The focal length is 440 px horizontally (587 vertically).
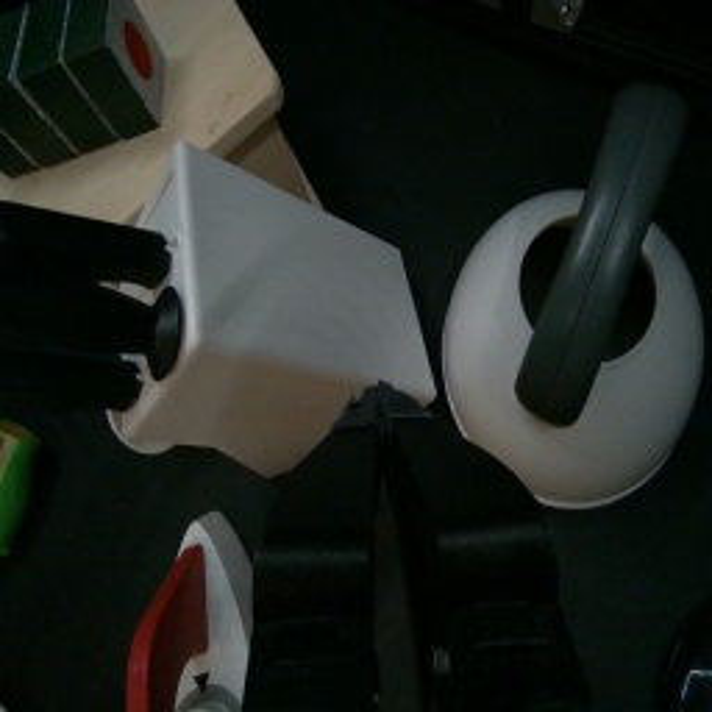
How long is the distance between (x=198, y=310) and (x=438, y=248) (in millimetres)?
167

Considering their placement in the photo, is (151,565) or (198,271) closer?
(198,271)

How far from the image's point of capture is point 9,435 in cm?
26.7

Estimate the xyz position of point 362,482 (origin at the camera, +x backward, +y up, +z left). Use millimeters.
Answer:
(-88, -19, -1)

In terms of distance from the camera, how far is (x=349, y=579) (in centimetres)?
7.0

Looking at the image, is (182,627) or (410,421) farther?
(182,627)

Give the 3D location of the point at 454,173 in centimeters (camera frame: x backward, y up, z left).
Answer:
(-27.5, 8.5, -6.1)

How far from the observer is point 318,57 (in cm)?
34.0

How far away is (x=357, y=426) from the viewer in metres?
0.111

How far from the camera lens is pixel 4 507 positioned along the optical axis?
262 mm

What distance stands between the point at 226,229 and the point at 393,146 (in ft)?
0.580

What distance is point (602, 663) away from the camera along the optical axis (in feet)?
0.601

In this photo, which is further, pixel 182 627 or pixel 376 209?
pixel 376 209

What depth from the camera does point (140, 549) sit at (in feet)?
0.826

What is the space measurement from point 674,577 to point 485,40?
0.269 m

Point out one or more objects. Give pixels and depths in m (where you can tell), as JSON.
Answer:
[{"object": "white knife block", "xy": [265, 307], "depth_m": 0.150}, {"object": "white kettle", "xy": [571, 335]}]

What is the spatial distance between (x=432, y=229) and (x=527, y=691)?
225 mm

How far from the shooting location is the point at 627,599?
18.8 centimetres
